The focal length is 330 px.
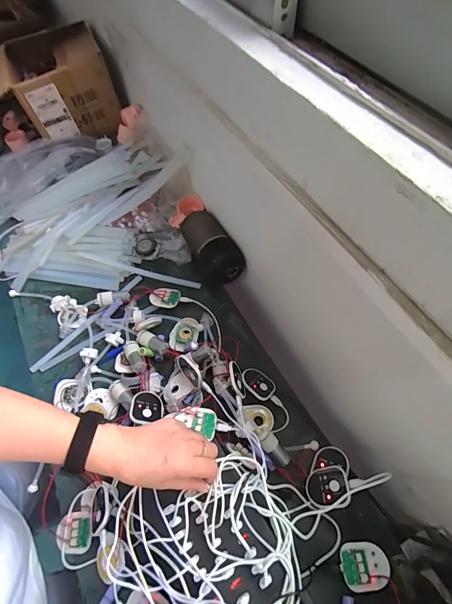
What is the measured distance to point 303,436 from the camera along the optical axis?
1.719 feet

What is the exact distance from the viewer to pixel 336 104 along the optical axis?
315 millimetres

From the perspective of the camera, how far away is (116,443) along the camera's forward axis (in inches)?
14.19

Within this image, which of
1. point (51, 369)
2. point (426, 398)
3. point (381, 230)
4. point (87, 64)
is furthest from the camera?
point (87, 64)

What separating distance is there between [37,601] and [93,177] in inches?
30.64

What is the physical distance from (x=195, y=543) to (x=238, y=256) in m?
0.450

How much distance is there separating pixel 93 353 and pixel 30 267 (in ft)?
0.949

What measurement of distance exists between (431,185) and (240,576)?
447 millimetres

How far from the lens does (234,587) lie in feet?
1.252

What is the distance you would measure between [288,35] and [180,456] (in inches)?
19.96

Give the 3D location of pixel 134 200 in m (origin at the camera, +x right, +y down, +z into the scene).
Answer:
(-0.209, -0.230, 0.757)

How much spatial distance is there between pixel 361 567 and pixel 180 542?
0.235 m

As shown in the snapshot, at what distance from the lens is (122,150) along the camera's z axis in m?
0.854

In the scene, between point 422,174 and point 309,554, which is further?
point 309,554

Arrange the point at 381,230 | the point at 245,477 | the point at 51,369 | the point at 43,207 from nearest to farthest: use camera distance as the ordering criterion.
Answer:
the point at 381,230 → the point at 245,477 → the point at 51,369 → the point at 43,207

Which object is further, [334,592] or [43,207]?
[43,207]

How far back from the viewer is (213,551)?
0.385m

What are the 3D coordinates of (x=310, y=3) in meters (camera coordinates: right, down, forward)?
(0.099, -0.348, 0.390)

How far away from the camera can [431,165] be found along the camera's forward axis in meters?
0.267

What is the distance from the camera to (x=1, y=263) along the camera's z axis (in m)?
0.752

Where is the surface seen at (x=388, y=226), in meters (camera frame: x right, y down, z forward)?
(0.149, -0.069, 0.305)

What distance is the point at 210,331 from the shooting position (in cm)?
63.9

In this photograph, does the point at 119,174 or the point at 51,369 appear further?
the point at 119,174
